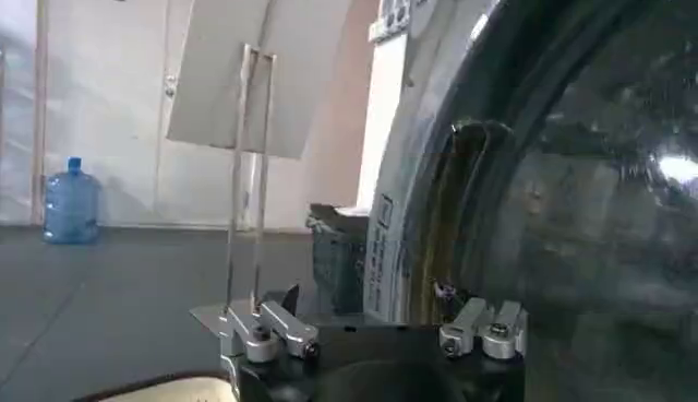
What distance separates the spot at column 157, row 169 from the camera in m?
1.85 meters
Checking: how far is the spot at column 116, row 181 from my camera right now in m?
1.79 meters
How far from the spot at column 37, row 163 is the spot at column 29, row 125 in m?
0.17 meters
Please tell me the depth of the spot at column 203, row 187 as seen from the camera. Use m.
1.93 meters
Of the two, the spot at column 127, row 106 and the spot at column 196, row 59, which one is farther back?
the spot at column 127, row 106
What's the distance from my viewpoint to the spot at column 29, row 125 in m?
1.65 meters
